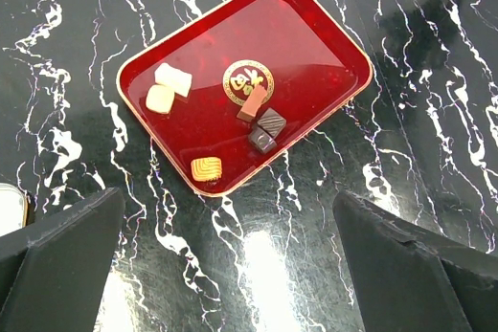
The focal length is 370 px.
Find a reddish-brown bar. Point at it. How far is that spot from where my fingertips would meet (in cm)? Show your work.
Where the fingertips would meet: at (229, 201), depth ≈ 14.9 cm
Reddish-brown bar: at (252, 104), depth ≈ 37.3 cm
Ahead = object depth − fingertip depth = 37.3 − 14.9 = 22.4 cm
Right of the fingertips ≈ 2.0 cm
Down from the fingertips ≈ -6.7 cm
Total distance = √(ahead² + right² + down²) = √(22.4² + 2.0² + (-6.7)²) = 23.5 cm
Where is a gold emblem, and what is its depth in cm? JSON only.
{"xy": [241, 80], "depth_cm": 40.0}
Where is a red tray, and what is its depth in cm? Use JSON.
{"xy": [309, 45], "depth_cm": 42.2}
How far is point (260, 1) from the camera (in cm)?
43.1
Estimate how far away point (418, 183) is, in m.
0.40
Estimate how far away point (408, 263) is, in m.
0.09
